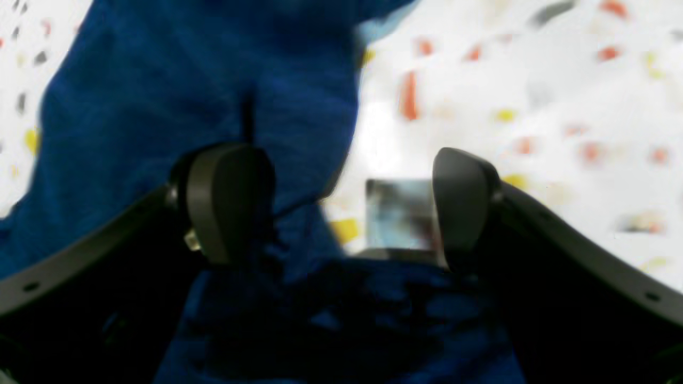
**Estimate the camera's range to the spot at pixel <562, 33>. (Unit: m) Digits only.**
0.115

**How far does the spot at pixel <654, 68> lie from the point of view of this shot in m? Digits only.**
0.113

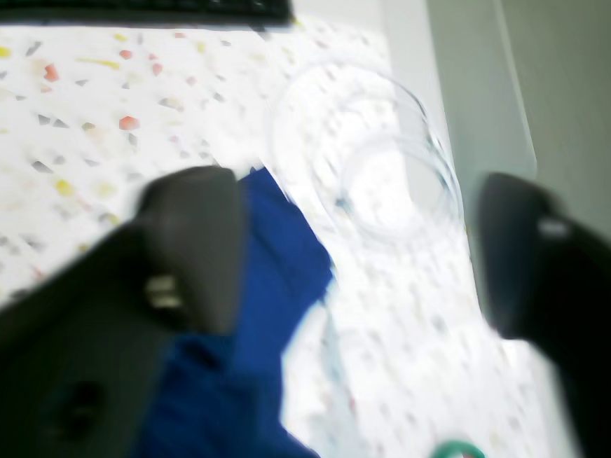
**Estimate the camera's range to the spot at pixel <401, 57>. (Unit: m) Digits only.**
0.417

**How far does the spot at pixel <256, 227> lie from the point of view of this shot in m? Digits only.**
0.321

